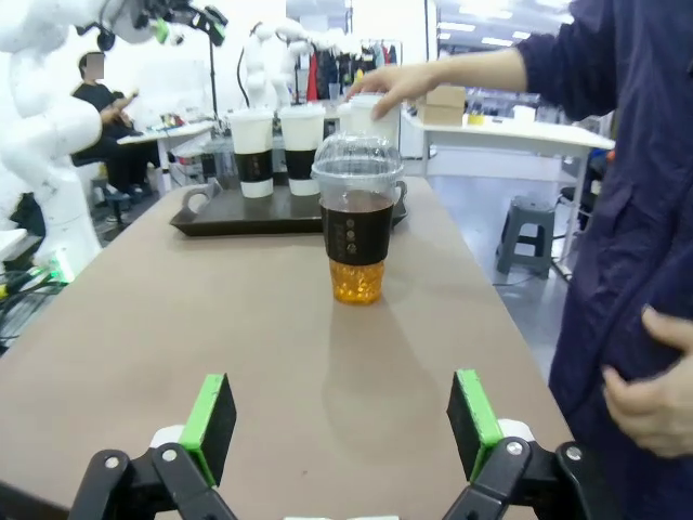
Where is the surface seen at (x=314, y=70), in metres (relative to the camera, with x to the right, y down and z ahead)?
(-0.341, -2.060, 3.691)

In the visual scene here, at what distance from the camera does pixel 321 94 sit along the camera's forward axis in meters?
3.785

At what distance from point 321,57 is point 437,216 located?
143.49 inches

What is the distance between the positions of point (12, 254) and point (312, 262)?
2.993 ft

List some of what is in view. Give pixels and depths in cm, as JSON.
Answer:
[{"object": "lid", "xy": [357, 168], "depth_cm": 34.9}, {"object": "sleeve", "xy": [357, 231], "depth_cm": 37.5}]

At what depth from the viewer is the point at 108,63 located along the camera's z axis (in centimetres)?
230.8

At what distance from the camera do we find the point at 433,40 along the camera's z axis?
4265 millimetres

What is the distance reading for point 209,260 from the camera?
53.5 centimetres

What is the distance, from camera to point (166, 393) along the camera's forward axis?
309 millimetres

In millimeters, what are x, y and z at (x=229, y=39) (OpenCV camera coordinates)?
(-797, -1553, 2241)

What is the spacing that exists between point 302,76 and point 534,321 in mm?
3467

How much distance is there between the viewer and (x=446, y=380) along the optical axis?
12.68 inches

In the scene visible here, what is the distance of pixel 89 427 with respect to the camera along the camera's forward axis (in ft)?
0.871

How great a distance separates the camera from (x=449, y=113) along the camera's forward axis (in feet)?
5.406

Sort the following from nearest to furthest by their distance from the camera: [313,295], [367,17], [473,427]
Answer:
[473,427] < [313,295] < [367,17]

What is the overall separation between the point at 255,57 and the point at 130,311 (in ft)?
6.974

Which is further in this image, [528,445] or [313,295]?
[313,295]

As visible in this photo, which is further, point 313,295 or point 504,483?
point 313,295
